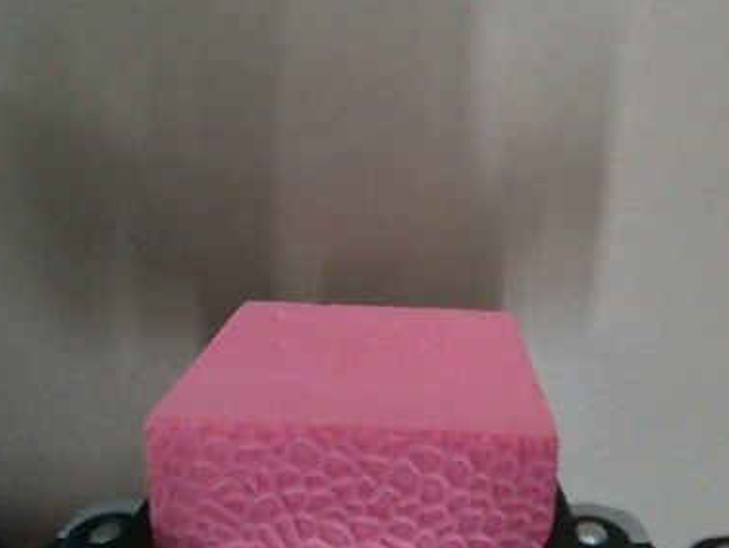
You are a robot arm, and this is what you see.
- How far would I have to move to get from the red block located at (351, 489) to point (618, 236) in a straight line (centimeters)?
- About 9.4 centimeters, straight-line.
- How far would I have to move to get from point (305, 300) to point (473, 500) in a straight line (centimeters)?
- About 7.8 centimeters, straight-line.
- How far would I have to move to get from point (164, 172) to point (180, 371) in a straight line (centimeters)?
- About 4.9 centimeters, straight-line.
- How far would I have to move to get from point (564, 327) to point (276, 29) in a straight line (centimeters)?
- About 9.6 centimeters, straight-line.
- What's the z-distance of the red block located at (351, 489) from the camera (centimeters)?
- Somewhere near 11.4 centimeters.
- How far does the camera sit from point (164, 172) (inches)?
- Somewhere near 6.8 inches.
